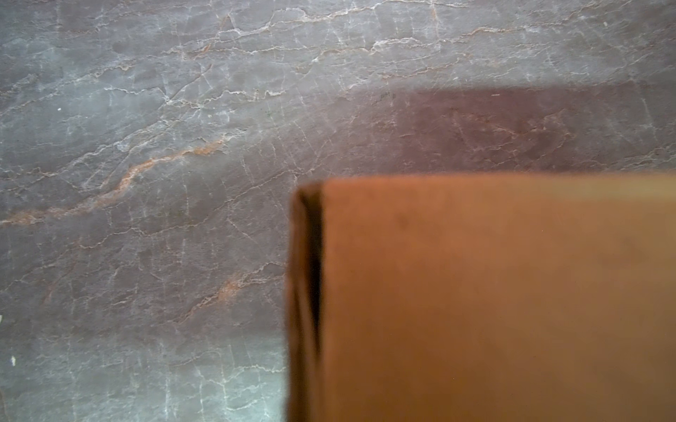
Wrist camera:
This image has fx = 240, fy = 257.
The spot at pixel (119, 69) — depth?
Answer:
20.3 cm
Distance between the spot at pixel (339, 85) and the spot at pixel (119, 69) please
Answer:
18.9 cm
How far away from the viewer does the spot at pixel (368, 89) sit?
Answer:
18.9 cm
